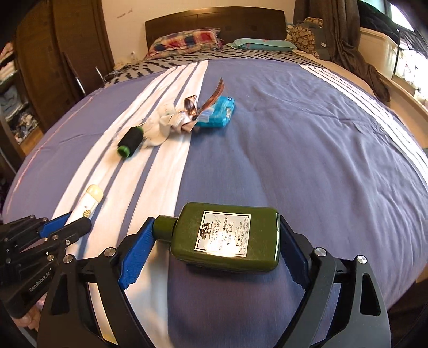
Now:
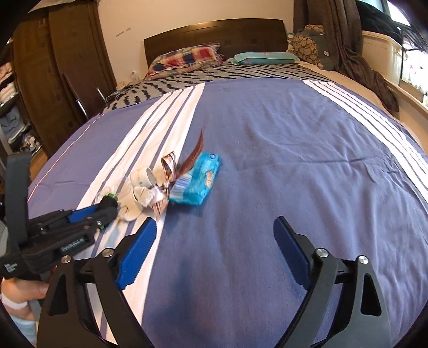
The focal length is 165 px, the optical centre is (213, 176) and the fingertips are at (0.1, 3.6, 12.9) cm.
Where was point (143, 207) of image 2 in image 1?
[173, 128]
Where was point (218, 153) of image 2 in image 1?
[233, 99]
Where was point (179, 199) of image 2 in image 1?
[205, 122]
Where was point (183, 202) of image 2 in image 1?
[209, 124]
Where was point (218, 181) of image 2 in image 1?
[235, 116]
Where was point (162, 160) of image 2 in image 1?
[186, 100]
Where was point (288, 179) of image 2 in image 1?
[292, 118]
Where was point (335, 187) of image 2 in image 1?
[330, 129]
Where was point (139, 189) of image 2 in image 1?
[167, 117]
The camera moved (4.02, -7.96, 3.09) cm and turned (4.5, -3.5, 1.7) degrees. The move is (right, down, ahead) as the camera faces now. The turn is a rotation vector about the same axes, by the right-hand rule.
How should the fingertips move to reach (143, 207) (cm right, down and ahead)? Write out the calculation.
In image 1: (173, 128)
Lens distortion: small
Corrected for the turn = (173, 128) rotated by (-4.5, 3.5, -1.7) degrees = (183, 143)
Parallax in y = 143 - 207 = -64 px
Pixels from centre = 143 - 176 = -33 px
Depth = (focal length * move down - pixels from centre * move ahead) / parallax = (165 * (-7.96) - (-33) * 3.09) / (-64) = (-1313.4 - (-101.97)) / (-64) = -1211.43 / (-64) = 18.9 cm
Right of the camera ≈ -8.7 cm
Down from the camera ≈ 3.8 cm
Offset = (right, down, depth) - fingertips = (-8.7, 3.8, 18.9) - (0.1, 3.6, 12.9) = (-8.8, 0.2, 6.0) cm
Between the fingers? no
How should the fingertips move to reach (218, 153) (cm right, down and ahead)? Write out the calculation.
In image 1: (233, 99)
Lens distortion: too large to triangulate
Depth ≈ 26.0 cm
Right of the camera = (x - centre x) * depth / focal length = (218 - 213) * 26.0 / 165 = 0.8 cm
Down from the camera = (y - centre y) * depth / focal length = (153 - 176) * 26.0 / 165 = -3.6 cm
Offset = (right, down, depth) - fingertips = (0.8, -3.6, 26.0) - (0.1, 3.6, 12.9) = (0.7, -7.2, 13.1) cm
Between the fingers? no
